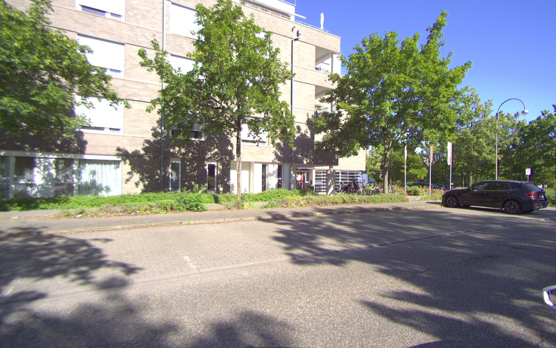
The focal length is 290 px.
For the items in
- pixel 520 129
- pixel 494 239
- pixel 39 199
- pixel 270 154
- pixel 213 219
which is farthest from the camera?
pixel 520 129

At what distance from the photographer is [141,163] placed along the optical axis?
15.6 metres

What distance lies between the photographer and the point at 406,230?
8.13m

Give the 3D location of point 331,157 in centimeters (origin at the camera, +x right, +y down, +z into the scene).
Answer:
(397, -141, 2221)

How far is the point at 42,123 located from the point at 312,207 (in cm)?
985

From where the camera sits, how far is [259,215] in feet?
33.7

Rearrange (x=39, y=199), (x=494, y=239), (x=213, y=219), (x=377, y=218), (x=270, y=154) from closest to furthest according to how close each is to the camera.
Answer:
(x=494, y=239), (x=213, y=219), (x=377, y=218), (x=39, y=199), (x=270, y=154)

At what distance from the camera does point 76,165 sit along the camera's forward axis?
14.3 m

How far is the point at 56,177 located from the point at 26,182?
47.3 inches

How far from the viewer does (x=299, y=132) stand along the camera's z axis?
20.7 meters

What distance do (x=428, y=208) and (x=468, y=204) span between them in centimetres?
436

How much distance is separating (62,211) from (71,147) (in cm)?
610

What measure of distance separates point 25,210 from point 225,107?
7.87 m

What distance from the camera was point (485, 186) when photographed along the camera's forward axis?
14.5 metres

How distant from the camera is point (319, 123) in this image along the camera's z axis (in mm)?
16835

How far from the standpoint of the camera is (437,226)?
8.82 meters

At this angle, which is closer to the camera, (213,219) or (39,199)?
(213,219)

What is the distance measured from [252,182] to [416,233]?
498 inches

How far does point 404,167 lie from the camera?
26848 mm

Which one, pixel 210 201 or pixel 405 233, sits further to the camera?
pixel 210 201

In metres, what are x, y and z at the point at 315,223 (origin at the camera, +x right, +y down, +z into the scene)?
(1.11, 1.45, 9.00)

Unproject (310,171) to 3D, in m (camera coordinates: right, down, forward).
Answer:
(3.12, -0.47, 29.11)

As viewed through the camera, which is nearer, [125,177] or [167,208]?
[167,208]
